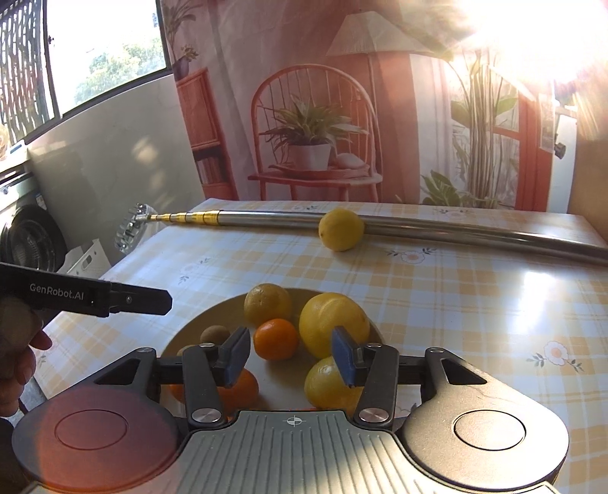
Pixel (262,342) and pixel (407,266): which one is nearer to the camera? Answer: pixel (262,342)
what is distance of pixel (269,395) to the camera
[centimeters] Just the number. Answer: 21.4
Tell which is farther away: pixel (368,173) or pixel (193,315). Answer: pixel (368,173)
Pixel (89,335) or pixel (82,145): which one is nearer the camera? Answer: pixel (89,335)
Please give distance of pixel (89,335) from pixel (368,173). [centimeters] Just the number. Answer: 77.0
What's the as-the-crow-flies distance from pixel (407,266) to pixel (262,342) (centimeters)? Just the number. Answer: 20.5
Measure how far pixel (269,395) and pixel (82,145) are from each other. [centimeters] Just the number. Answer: 149.1
